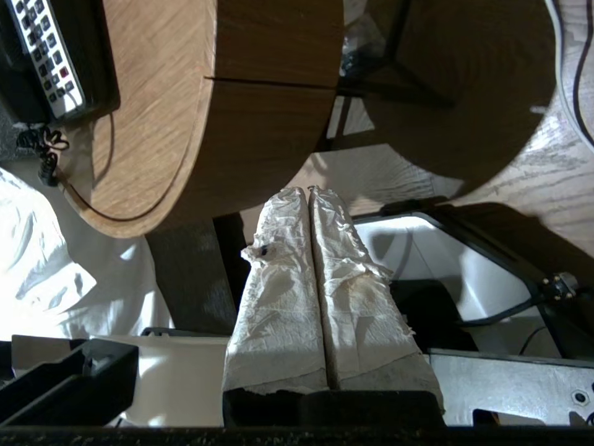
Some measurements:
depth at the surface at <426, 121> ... 31.9 inches
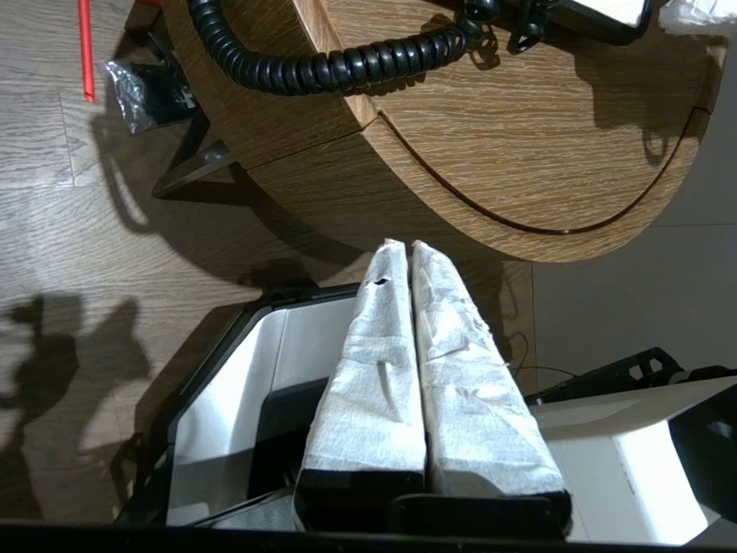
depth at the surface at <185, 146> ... 29.6 inches
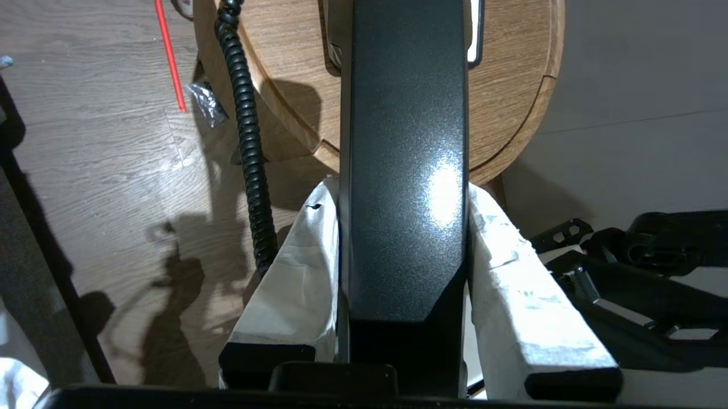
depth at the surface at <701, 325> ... 11.7 inches
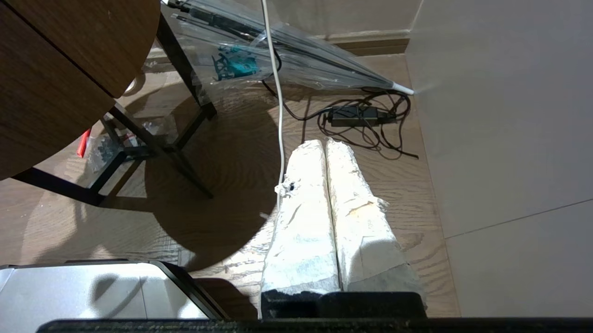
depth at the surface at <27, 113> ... 9.8 inches
